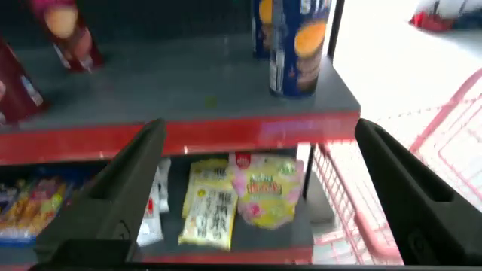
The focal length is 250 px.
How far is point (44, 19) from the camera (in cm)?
36.8
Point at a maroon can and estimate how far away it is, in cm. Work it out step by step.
Location: (57, 14)
Edge pixels: (52, 39), (84, 21)
Span in pixels = √((84 - 52)² + (39 - 21)²) = 37 px
True span ≈ 5.5 cm
Distance = focal length × true span / span in pixels = 250 × 5.5 / 37 = 37.2 cm
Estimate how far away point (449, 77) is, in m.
2.114
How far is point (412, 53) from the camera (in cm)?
244.3
